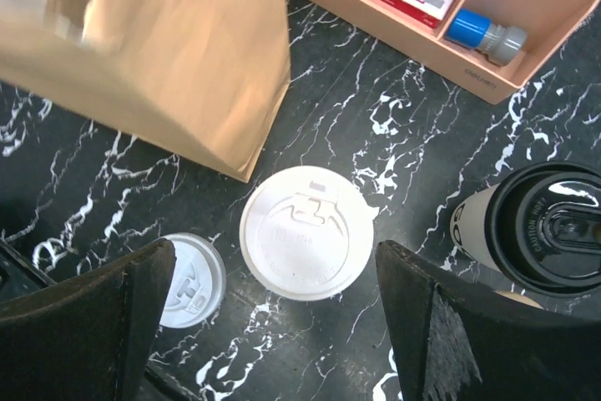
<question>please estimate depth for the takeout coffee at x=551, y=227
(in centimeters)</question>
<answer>22.2 cm.</answer>
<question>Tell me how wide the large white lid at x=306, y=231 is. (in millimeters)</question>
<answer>87 mm.</answer>
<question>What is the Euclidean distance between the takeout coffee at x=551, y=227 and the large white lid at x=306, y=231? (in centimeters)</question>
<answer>15.2 cm.</answer>
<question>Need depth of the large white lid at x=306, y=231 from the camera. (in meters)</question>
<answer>0.234 m.</answer>
